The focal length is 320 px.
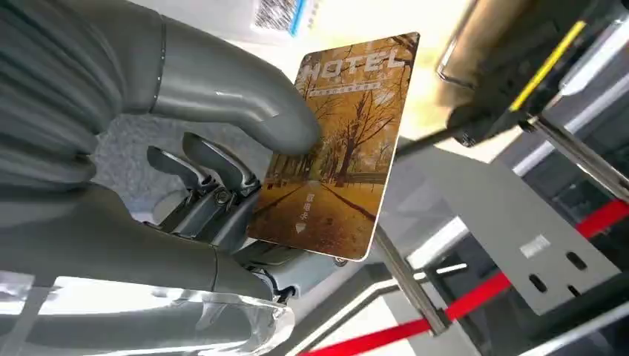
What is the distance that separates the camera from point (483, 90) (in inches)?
11.33

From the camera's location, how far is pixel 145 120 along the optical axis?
1.119m

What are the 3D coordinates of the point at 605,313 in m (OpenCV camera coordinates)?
(0.655, 0.300, 0.717)

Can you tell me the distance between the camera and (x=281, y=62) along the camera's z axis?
198mm

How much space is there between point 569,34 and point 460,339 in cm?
324.1

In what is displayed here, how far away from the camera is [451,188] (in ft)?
3.529

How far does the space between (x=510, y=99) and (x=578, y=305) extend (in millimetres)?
759

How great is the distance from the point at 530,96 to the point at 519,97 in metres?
0.014

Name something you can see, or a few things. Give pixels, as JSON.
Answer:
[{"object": "card", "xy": [334, 148]}]

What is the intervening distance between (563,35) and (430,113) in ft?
0.433

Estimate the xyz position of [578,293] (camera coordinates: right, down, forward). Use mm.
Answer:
(632, 271, 761)

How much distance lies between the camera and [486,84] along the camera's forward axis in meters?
0.286

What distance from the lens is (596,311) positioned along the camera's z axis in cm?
72.9

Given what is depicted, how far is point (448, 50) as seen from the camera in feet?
0.922

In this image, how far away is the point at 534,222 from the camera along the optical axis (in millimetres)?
878
